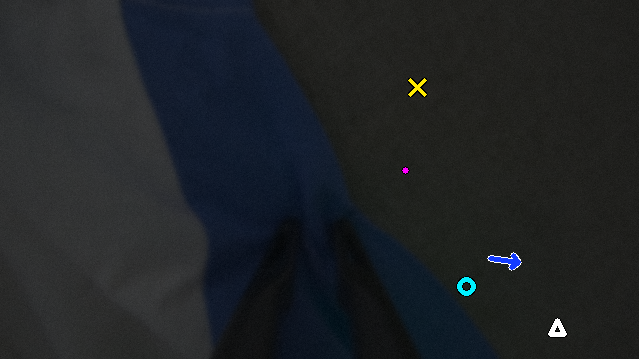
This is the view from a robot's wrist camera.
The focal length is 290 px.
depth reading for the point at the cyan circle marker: 97 mm
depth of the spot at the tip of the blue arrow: 99 mm
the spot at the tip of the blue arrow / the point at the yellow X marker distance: 70 mm
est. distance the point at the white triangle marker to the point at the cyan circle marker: 45 mm
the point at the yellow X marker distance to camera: 88 mm
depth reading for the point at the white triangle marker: 105 mm
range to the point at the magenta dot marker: 90 mm
